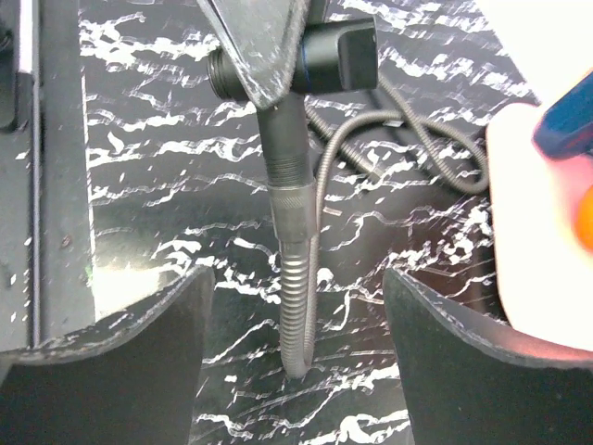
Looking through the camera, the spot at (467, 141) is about 49.2 cm away.
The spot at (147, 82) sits 38.3 cm from the camera.
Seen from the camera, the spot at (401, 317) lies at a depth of 12.0 cm.
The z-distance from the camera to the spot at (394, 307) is 13.1 cm.
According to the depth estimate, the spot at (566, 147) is 48.0 cm from the camera.
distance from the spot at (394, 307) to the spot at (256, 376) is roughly 19.8 cm
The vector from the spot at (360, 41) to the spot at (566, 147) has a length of 49.0 cm.
